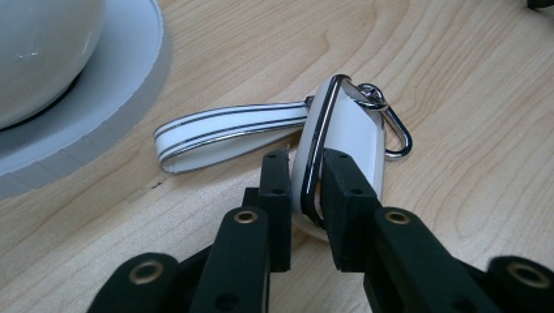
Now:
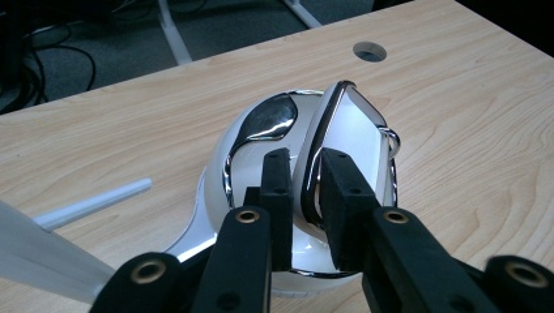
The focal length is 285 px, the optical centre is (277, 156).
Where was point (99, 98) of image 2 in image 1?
out of view
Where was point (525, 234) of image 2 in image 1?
[394, 47]
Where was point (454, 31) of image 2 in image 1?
out of view
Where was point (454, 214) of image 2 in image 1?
[292, 41]
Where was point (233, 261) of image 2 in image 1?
on the gripper
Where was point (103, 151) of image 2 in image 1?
out of view
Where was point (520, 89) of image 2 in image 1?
out of view
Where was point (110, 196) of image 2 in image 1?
out of view
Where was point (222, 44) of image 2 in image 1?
out of view
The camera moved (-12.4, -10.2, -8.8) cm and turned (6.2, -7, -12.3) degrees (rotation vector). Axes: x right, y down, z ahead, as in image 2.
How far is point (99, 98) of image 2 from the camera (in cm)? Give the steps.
Match in image 1: out of view, so can't triangulate
Depth ≈ 32.8 cm
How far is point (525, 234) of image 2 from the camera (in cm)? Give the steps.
Match in image 1: (394, 47)
Lens distortion: small
Corrected for the turn = (394, 47) rotated by (-6.2, 7, 12.3) degrees = (451, 107)
Shift in y = 107 - 234 = -127 px
Pixels from centre = 107 - 156 = -49 px
Depth = (focal length × move down - pixels from centre × move ahead) / shift = (285 × (-10.2) - (-49) × (-8.8)) / (-127) = (-2907 - 431.2) / (-127) = -3338.2 / (-127) = 26.3 cm
